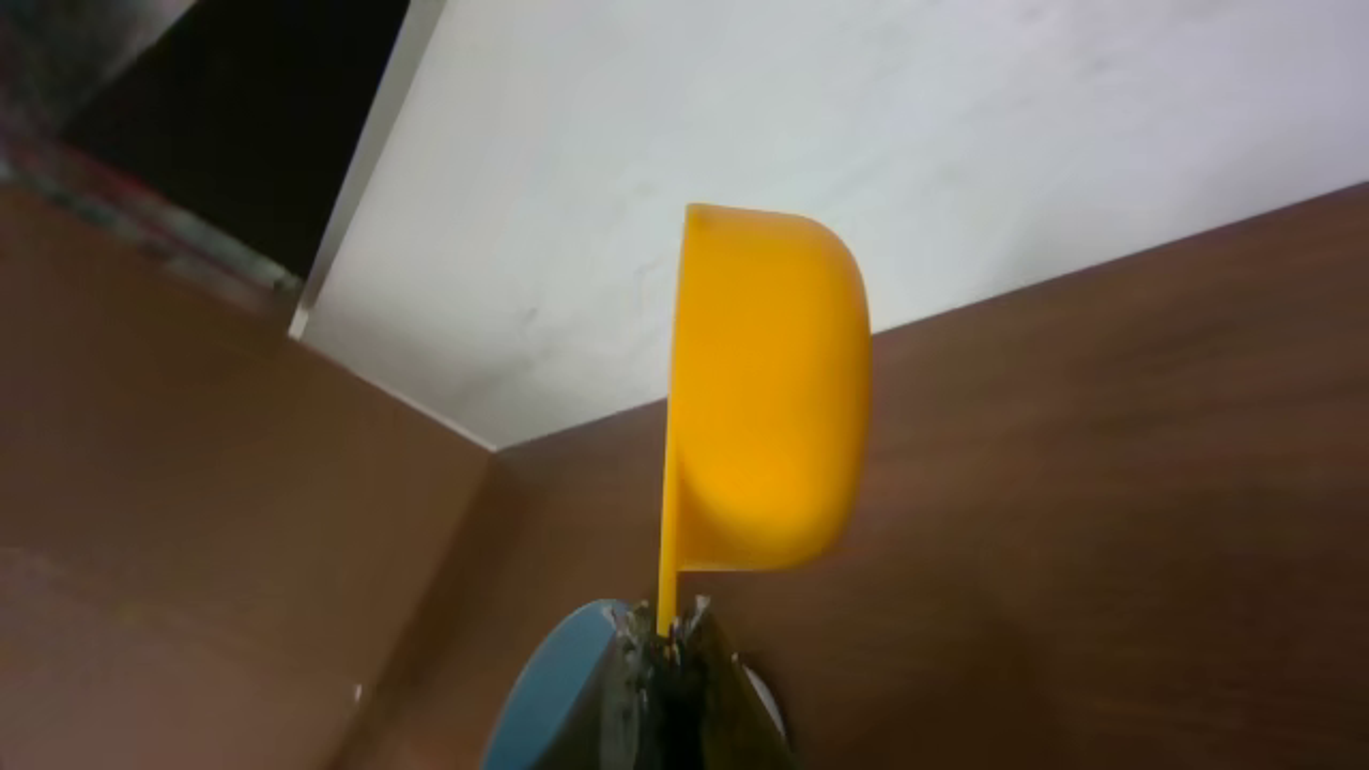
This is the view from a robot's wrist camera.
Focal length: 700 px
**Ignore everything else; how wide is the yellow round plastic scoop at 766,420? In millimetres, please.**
29 mm

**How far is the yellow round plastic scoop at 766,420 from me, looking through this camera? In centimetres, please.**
Close to 10 cm.

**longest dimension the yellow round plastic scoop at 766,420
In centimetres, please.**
5 cm end to end.

